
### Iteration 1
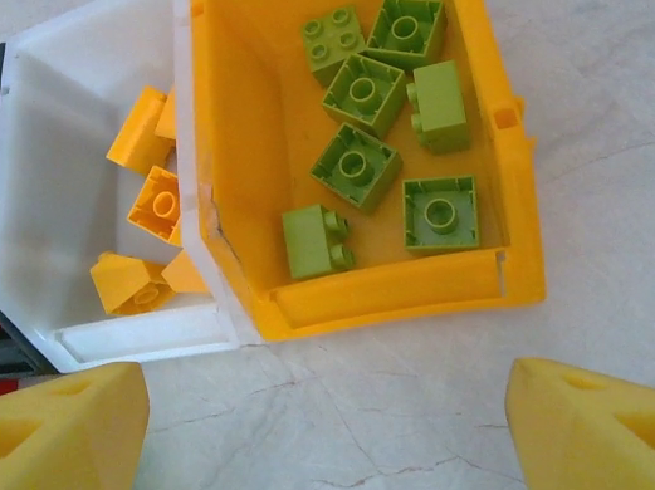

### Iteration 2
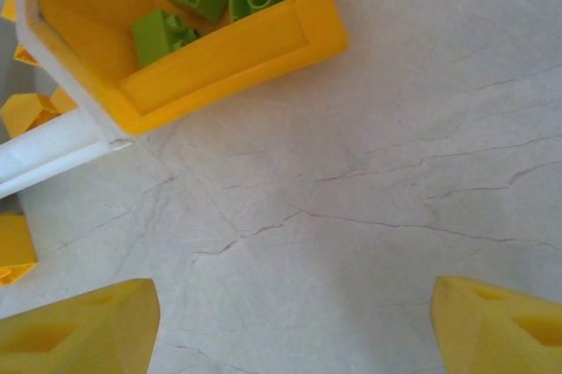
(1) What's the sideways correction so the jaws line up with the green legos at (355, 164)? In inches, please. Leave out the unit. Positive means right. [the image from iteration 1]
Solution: 0.6
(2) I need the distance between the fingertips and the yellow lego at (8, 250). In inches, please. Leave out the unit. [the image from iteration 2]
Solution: 9.5
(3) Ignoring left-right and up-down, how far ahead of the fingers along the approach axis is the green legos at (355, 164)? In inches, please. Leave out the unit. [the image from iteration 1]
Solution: 6.2
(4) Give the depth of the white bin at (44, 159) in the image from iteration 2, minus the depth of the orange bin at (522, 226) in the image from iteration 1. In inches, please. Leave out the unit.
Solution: 1.5
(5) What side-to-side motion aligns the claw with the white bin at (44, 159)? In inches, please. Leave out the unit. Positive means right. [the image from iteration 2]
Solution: -5.4
